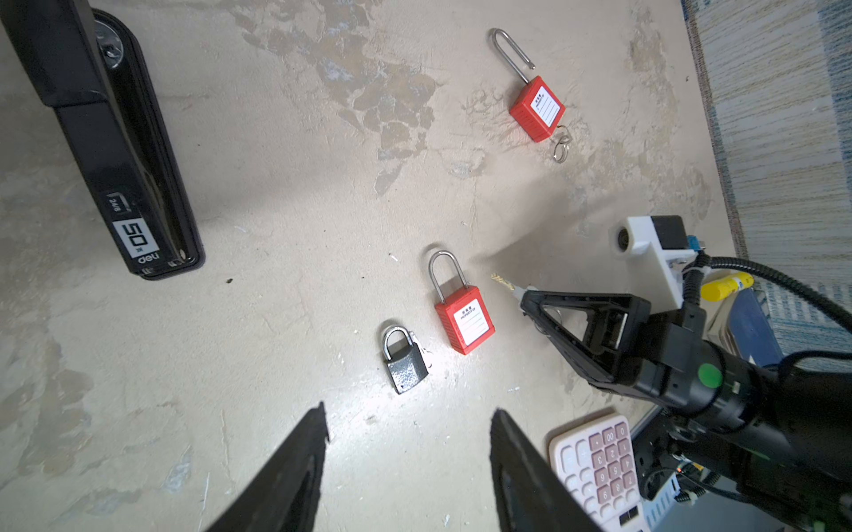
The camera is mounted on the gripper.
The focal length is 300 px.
Query: If the black stapler at (124,184) and the small key at (504,280) were packed in a box in reverse order from how the photo shows them, which side would the black stapler at (124,184) be on, left or right?
Result: right
Query: If the black stapler at (124,184) were pushed toward the left edge of the photo, would it get horizontally farther from the small key at (504,280)?
Result: yes
Query: If each object's y is its pixel distance from the top edge of the image, which is nearer zero, the small key at (504,280) or the black stapler at (124,184)?
Result: the black stapler
